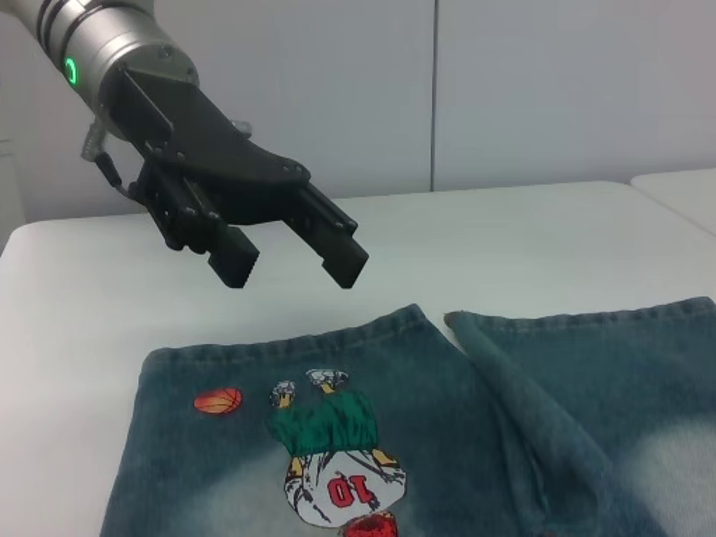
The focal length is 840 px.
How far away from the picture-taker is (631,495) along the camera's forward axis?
38.0 centimetres

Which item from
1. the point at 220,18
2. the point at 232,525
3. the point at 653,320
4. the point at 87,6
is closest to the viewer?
the point at 232,525

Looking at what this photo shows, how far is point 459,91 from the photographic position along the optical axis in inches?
31.33

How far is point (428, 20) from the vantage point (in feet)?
2.499

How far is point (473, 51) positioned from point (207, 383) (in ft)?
1.424

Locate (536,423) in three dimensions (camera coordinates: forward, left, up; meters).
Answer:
(0.428, -0.090, -0.078)

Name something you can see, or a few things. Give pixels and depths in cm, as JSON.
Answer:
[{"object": "shorts", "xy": [456, 459], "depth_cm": 43.0}]

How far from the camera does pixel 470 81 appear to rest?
2.603 ft

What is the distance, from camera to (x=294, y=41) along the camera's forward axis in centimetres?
75.2

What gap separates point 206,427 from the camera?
1.507ft

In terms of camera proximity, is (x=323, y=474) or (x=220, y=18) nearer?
(x=323, y=474)

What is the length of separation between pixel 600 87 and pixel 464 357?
1.349ft

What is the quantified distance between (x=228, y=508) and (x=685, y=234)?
47.9 centimetres

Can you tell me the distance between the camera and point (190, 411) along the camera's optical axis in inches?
18.64

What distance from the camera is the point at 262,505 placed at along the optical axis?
0.401 metres

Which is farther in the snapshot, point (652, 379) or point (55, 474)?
point (652, 379)

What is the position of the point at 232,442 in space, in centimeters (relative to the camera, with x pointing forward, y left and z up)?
(44.7, 6.6, -9.2)

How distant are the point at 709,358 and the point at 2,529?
0.398 metres
